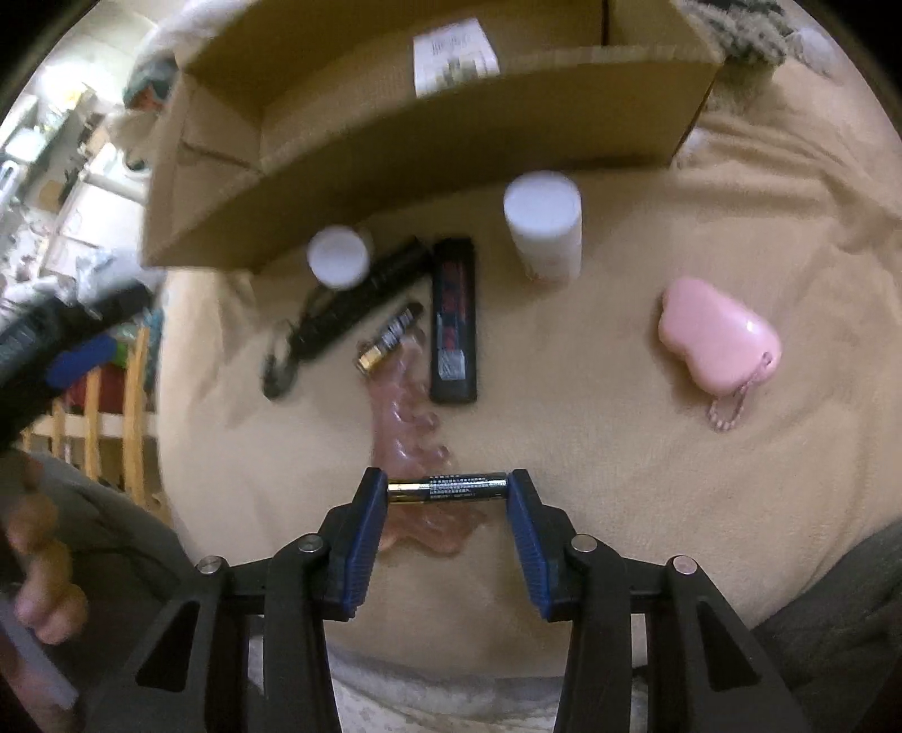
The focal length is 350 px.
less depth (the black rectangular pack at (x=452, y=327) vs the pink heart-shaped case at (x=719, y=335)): pink heart-shaped case
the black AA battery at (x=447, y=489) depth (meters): 0.118
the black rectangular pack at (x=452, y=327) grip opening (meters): 0.019
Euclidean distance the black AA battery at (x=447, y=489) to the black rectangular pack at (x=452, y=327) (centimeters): 6.6
